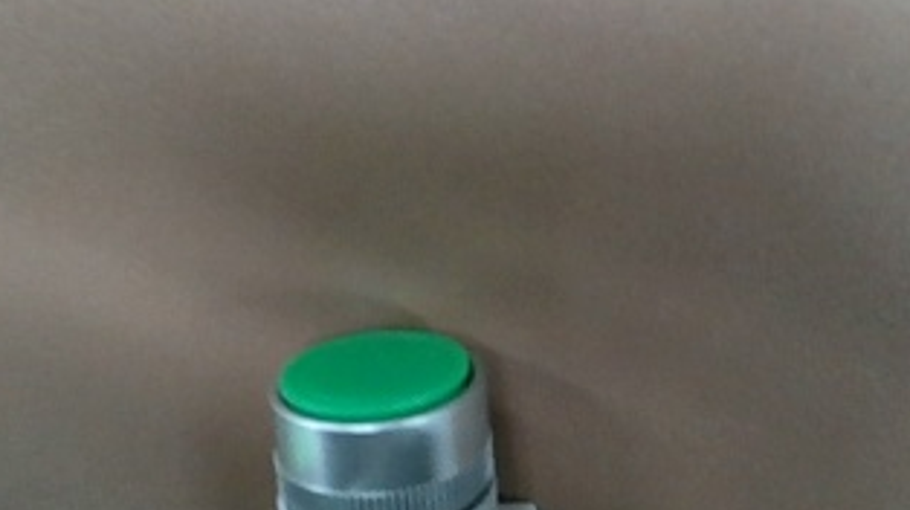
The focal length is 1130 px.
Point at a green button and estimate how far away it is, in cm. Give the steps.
Position in the image: (383, 375)
Edges: (282, 376), (470, 376)
Apparent span = 470 - 282 = 188 px
Physical span ≈ 2.4 cm
Depth = focal length × physical span / apparent span = 1130 × 2.4 / 188 = 14.4 cm
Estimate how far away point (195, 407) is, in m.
0.159
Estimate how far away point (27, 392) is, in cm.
16.0
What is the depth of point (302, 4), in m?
0.141
